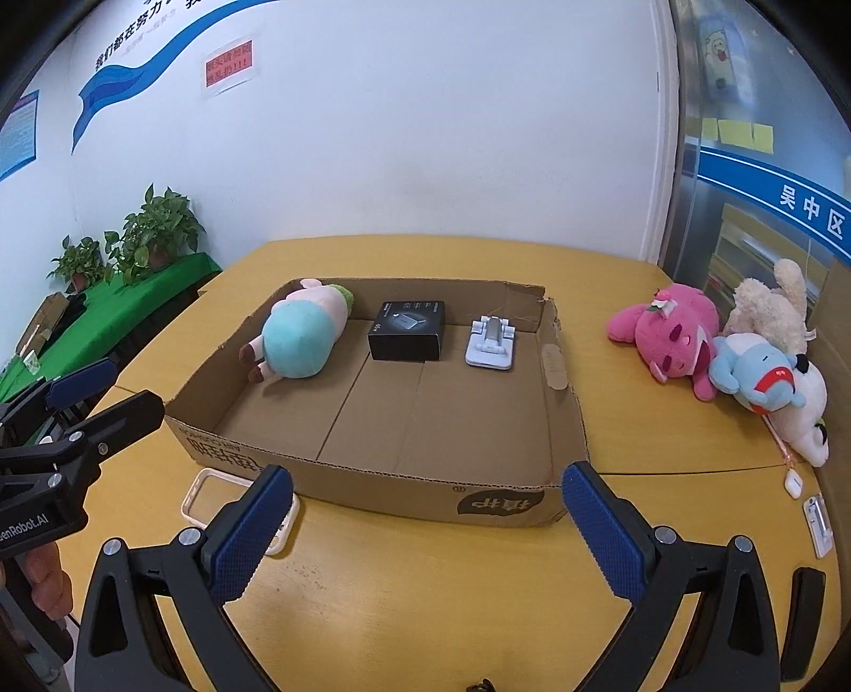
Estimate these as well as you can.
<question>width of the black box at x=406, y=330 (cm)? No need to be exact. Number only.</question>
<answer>11</answer>
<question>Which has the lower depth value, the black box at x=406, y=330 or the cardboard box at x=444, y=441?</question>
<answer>cardboard box</answer>
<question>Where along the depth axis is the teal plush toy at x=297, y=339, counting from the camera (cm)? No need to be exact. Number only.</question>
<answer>39</answer>
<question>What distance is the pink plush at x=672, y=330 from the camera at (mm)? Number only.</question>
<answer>383</answer>
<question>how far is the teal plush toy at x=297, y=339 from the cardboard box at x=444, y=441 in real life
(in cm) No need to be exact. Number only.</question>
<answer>22</answer>
